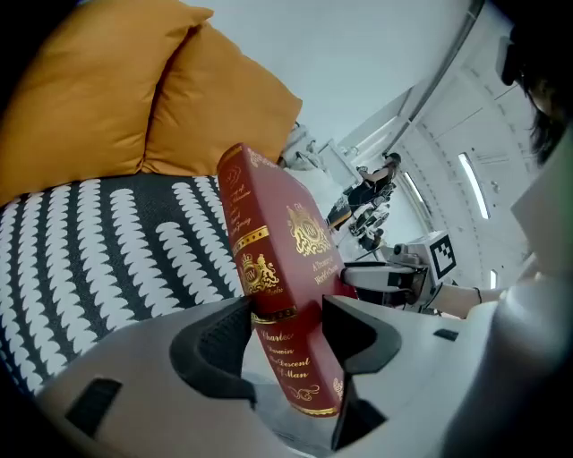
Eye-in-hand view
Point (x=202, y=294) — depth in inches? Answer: 7.5 in
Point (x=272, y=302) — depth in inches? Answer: 3.3 in
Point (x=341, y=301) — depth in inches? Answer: 3.1 in
